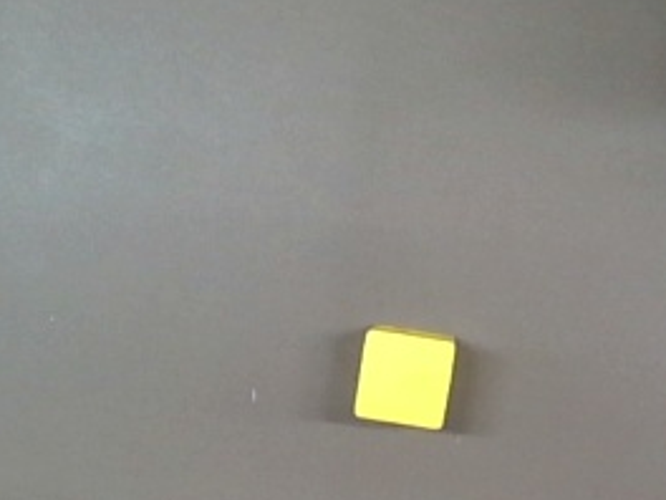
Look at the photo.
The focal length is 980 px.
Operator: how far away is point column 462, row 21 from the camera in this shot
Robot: It's roughly 0.583 m from the lens.
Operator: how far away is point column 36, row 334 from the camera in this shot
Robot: It's roughly 0.611 m from the lens.
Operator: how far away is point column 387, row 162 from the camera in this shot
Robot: It's roughly 0.587 m from the lens.
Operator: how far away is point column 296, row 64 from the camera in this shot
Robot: It's roughly 0.595 m from the lens.
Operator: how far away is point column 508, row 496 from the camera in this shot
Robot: It's roughly 0.573 m from the lens.
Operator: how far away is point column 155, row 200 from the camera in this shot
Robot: It's roughly 0.604 m from the lens.
